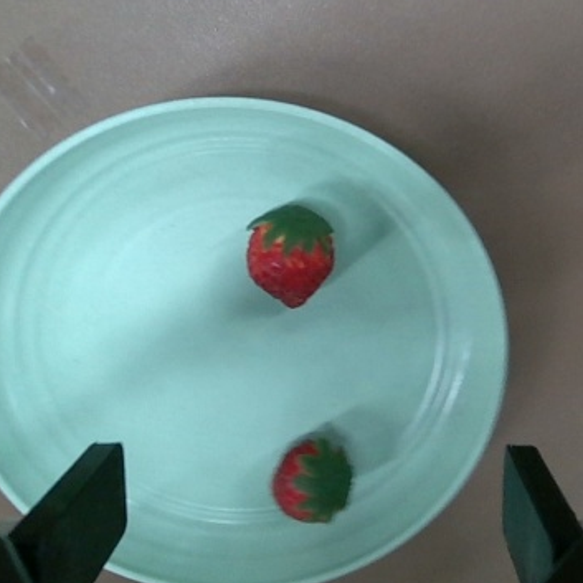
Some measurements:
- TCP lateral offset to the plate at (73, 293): left by 9.6 cm
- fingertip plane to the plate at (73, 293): 7.8 cm
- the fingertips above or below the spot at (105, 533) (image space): above
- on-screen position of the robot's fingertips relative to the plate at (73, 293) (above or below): below
